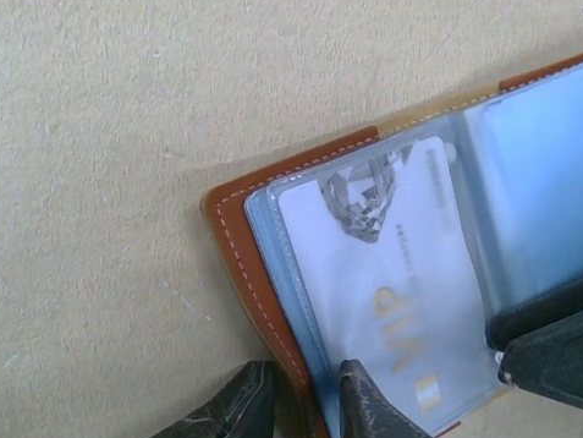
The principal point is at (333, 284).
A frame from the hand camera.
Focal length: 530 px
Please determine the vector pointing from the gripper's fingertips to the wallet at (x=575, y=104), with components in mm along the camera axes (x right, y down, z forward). (86, -83, 21)
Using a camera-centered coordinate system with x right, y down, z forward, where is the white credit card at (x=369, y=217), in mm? (10, -19, 147)
